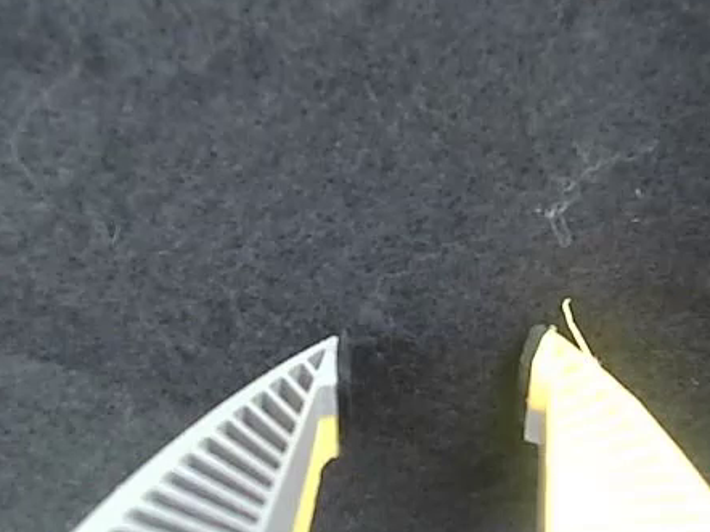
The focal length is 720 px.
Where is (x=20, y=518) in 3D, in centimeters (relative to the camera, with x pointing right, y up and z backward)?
(-6.9, -5.2, -15.6)

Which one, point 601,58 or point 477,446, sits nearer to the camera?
point 601,58

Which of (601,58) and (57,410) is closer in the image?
(601,58)

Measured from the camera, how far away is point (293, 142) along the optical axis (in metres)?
0.13

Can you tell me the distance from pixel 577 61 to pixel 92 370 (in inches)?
4.13

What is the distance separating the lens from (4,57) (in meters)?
0.12

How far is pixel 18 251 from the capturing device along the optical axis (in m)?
0.14

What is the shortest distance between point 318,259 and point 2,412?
0.07m

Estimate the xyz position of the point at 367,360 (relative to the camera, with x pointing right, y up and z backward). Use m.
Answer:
(0.002, -0.018, -0.139)

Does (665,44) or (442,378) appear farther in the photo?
(442,378)

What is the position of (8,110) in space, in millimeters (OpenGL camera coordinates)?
(-59, 27, -128)

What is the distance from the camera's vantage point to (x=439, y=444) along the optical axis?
0.14m

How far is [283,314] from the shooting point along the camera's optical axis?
0.14 meters

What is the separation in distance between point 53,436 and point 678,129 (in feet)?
0.43

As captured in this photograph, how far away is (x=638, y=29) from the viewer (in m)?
0.11

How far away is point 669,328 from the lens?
0.13 metres

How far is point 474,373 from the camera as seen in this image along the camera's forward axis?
137mm

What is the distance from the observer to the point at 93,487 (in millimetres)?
152

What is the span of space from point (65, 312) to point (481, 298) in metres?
0.08

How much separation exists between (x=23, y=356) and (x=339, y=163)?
7.2 centimetres

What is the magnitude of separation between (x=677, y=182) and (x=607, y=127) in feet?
0.05
